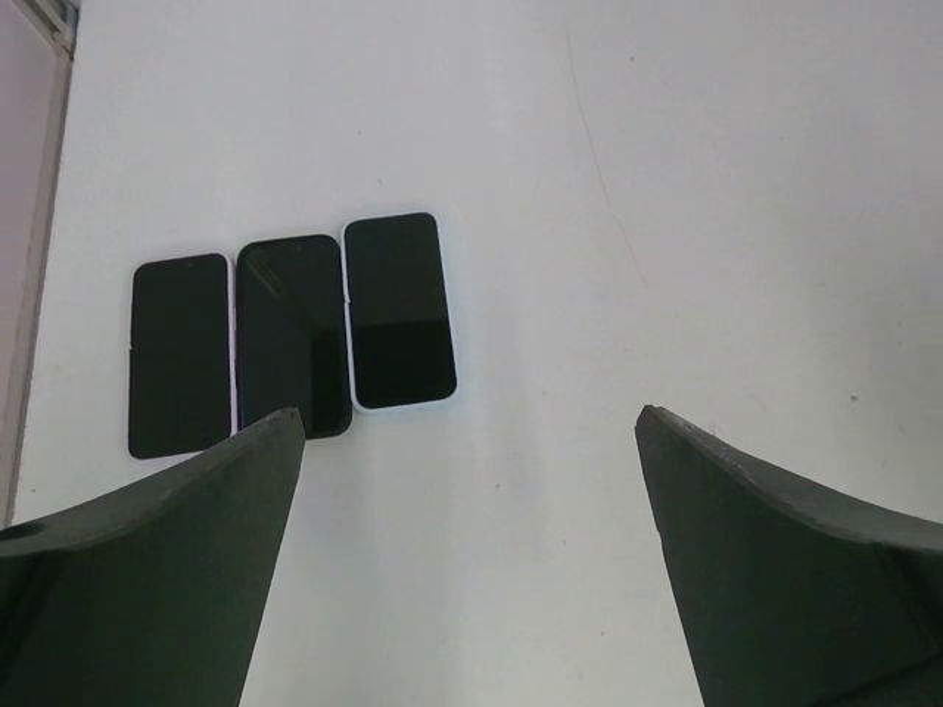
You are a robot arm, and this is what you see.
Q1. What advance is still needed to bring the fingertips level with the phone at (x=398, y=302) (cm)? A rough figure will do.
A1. Approximately 21 centimetres

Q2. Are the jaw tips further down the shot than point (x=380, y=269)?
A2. Yes

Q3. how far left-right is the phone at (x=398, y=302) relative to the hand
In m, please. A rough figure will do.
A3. Left 0.05 metres

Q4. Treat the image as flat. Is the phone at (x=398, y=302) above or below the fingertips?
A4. Above

